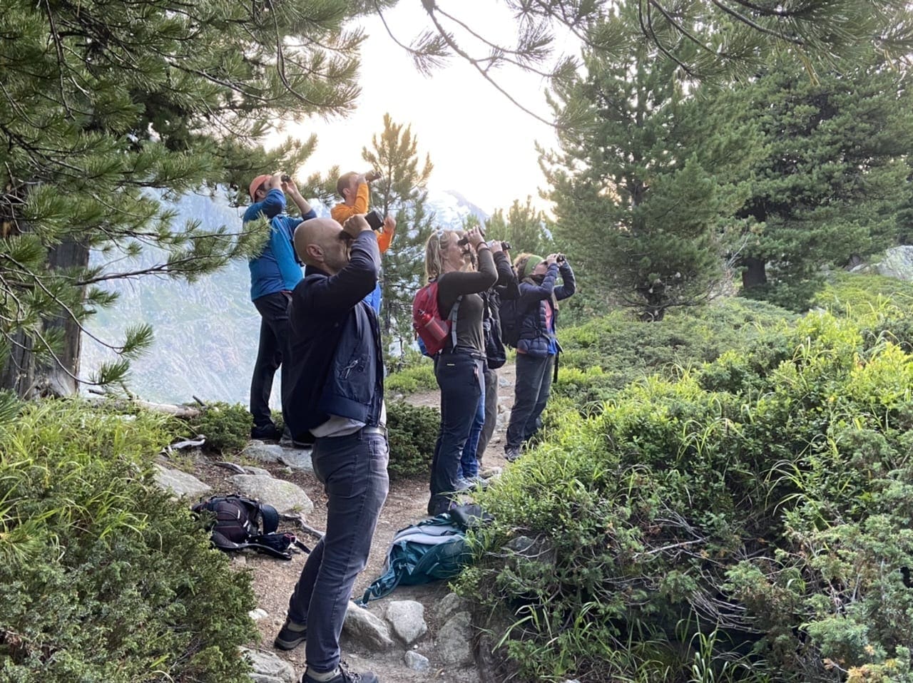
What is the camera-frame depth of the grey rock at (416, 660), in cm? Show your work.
Opposite edges: (404, 656), (429, 667)
Actual size across the line of sight: about 13.8 cm
Size in the image = sqrt((429 - 404)^2 + (667 - 656)^2) = 27 px
Focal length: about 580 px
Depth = focal length * actual size / size in the image = 580 * 13.8 / 27 = 296.4 cm
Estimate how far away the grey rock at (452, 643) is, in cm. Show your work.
Opposite edges: (456, 612), (460, 667)
Actual size across the line of sight: about 28.1 cm
Size in the image = sqrt((460 - 456)^2 + (667 - 612)^2) = 55 px
Depth = focal length * actual size / size in the image = 580 * 28.1 / 55 = 296.3 cm
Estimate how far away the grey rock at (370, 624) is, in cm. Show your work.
Opposite edges: (345, 616), (394, 645)
Actual size across the line of sight: about 29.3 cm
Size in the image = sqrt((394 - 345)^2 + (645 - 616)^2) = 57 px
Depth = focal length * actual size / size in the image = 580 * 29.3 / 57 = 298.1 cm
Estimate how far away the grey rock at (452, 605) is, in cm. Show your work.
Opposite edges: (434, 617), (464, 599)
Actual size across the line of sight: about 19.2 cm
Size in the image = sqrt((464 - 434)^2 + (617 - 599)^2) = 35 px
Depth = focal length * actual size / size in the image = 580 * 19.2 / 35 = 318.2 cm
